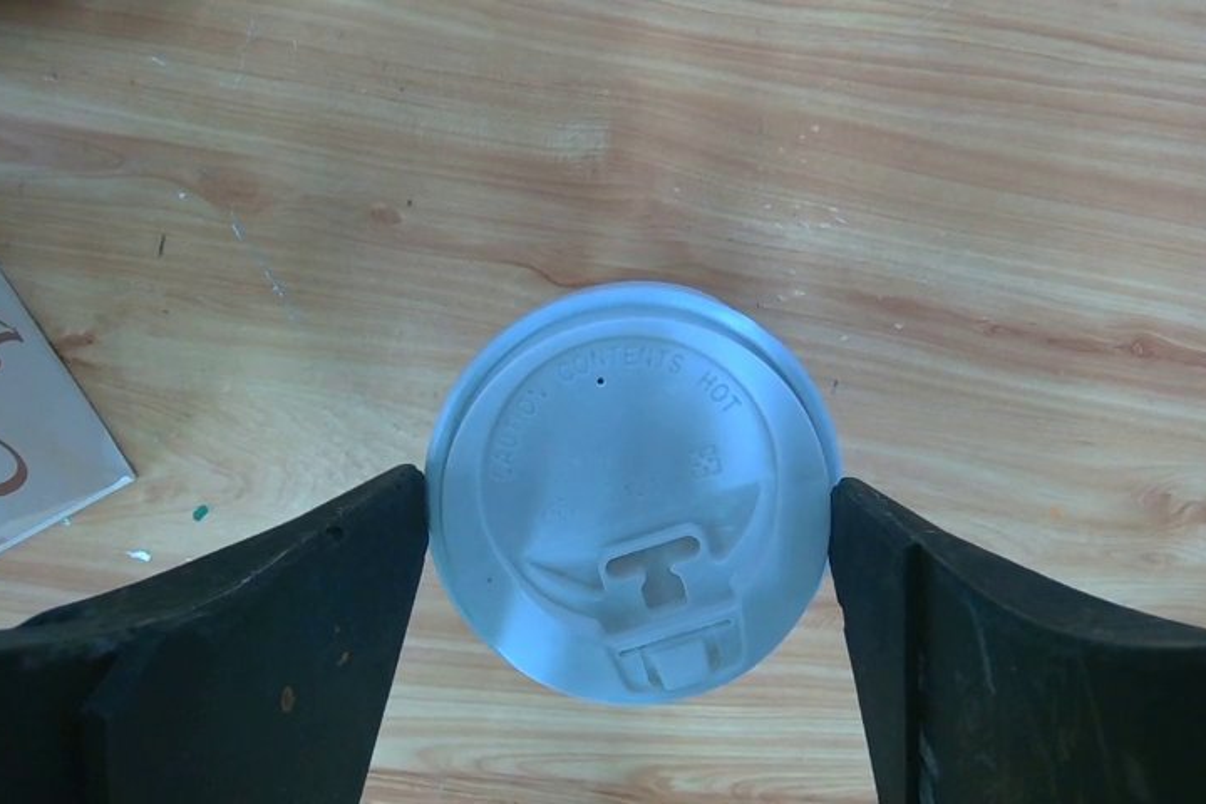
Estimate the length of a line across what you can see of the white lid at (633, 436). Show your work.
True size ≈ 8.4 cm
Edge pixels: (633, 283), (633, 702)
Size in pixels = 702 - 283 = 419 px
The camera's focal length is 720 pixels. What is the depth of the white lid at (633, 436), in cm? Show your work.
Depth = focal length × true size / size in pixels = 720 × 8.4 / 419 = 14.4 cm
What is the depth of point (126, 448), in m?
0.234
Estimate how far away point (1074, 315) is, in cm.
25.0
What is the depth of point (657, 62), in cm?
23.0
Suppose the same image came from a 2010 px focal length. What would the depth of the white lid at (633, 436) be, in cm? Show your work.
Depth = focal length × true size / size in pixels = 2010 × 8.4 / 419 = 40.3 cm
